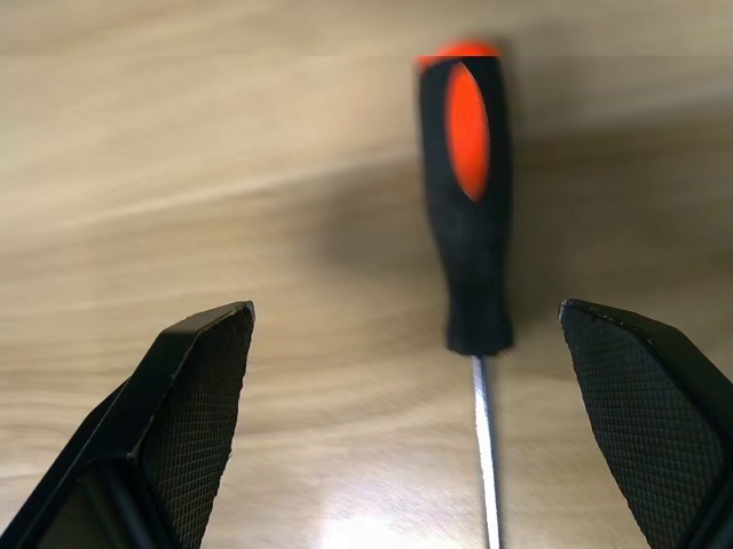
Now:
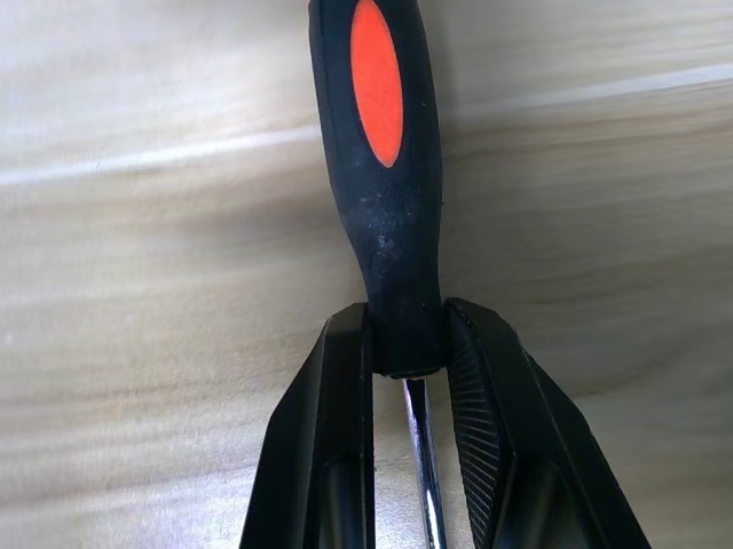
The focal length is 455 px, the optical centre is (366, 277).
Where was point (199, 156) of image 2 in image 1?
[297, 180]
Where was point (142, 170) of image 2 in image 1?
[254, 193]
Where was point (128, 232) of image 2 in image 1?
[245, 241]
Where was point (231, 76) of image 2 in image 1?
[321, 114]
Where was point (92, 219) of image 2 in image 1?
[218, 231]
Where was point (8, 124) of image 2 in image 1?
[160, 161]
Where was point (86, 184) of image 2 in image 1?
[214, 205]
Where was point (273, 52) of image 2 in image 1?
[353, 92]
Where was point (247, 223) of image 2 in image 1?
[335, 233]
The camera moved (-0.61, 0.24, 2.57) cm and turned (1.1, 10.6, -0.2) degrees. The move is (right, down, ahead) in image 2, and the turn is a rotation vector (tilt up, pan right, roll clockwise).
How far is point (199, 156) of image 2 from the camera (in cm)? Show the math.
In image 1: (297, 180)
Lens distortion: small
Corrected for the turn = (297, 180) rotated by (-1.1, -10.6, 0.2) degrees = (208, 184)
Disparity in y = 184 - 156 = 28 px
Pixels from centre = 184 - 277 = -93 px
Depth = (focal length * move down - pixels from centre * move ahead) / disparity = (455 * 0.24 - (-93) * 2.57) / 28 = (109.2 - (-239.01)) / 28 = 348.21 / 28 = 12.4 cm
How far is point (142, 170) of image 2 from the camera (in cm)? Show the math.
In image 1: (254, 193)
Lens distortion: small
Corrected for the turn = (254, 193) rotated by (-1.1, -10.6, 0.2) degrees = (160, 196)
Disparity in y = 196 - 170 = 26 px
Pixels from centre = 196 - 277 = -81 px
Depth = (focal length * move down - pixels from centre * move ahead) / disparity = (455 * 0.24 - (-81) * 2.57) / 26 = (109.2 - (-208.17)) / 26 = 317.37 / 26 = 12.2 cm
